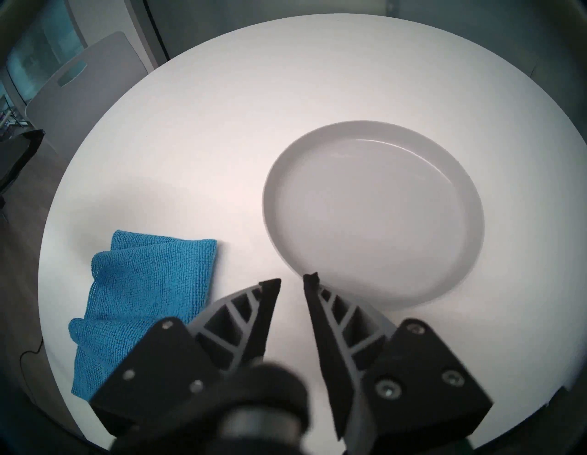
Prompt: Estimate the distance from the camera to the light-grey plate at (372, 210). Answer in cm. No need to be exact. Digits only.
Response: 19

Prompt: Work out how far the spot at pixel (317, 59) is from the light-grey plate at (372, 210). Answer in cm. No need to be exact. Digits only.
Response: 30

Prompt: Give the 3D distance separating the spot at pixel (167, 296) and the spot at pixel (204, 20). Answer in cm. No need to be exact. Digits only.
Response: 101

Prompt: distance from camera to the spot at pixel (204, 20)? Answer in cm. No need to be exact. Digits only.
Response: 71

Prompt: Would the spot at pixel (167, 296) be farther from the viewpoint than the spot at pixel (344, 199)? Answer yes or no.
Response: no

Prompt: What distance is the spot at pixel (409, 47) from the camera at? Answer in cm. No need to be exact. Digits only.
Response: 35

